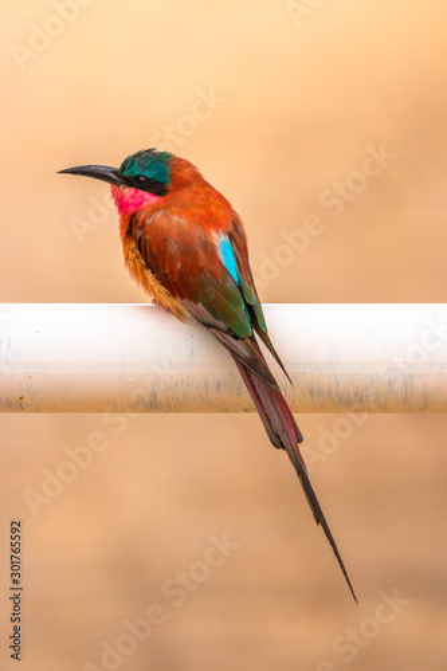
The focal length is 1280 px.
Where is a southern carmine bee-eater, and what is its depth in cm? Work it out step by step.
Location: (202, 278)
Opposite edges: (133, 157), (355, 596)
Span in pixels = sqrt((355 - 133)^2 + (596 - 157)^2) = 492 px
True span: about 29.0 cm
Depth = focal length * true span / span in pixels = 1280 * 29.0 / 492 = 75.4 cm
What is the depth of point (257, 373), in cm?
62.4
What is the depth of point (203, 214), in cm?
77.2
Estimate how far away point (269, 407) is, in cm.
63.4
